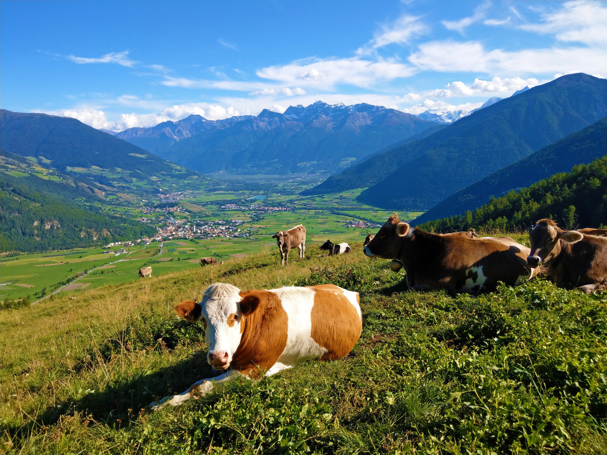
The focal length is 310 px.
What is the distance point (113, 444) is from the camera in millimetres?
3838

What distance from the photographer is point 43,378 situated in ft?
21.3

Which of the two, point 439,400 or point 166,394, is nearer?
point 439,400

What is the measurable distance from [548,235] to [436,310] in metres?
3.42

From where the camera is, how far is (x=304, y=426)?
11.8 ft

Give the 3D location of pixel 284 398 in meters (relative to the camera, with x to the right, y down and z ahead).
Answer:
(-0.25, 2.23, 4.00)

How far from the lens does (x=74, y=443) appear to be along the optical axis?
400 cm

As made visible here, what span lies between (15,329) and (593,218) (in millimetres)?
59597

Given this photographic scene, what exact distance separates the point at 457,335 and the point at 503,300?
4.63 ft

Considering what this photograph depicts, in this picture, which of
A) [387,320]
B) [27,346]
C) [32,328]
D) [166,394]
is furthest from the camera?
[32,328]

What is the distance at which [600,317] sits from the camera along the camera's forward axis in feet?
16.3

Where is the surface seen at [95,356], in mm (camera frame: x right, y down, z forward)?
(-4851, 3002, 7160)

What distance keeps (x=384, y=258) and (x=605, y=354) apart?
6290 millimetres

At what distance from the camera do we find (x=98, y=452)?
3.77 meters

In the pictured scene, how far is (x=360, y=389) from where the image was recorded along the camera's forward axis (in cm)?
436

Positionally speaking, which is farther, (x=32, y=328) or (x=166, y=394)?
(x=32, y=328)

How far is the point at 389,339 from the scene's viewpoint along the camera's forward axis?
19.4 feet

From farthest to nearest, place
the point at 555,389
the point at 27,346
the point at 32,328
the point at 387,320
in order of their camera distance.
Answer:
the point at 32,328 > the point at 27,346 > the point at 387,320 > the point at 555,389

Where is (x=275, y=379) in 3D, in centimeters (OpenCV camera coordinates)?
(-41, 223, 449)

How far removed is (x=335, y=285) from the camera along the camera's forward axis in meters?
6.93

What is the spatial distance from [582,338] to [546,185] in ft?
199

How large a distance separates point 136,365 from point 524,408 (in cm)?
628

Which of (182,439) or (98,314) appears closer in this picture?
(182,439)
